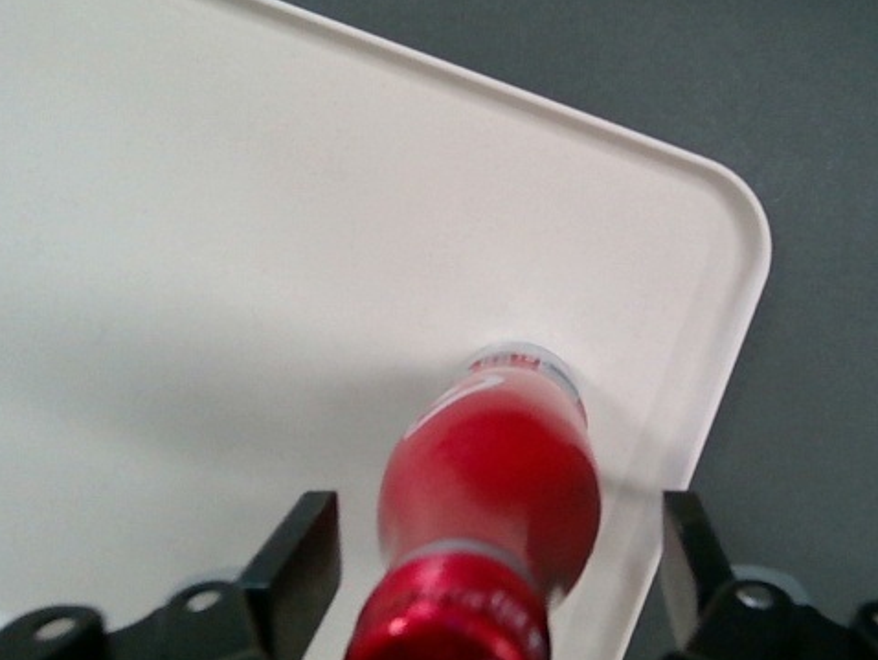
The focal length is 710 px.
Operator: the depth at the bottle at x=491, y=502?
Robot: about 14.1cm
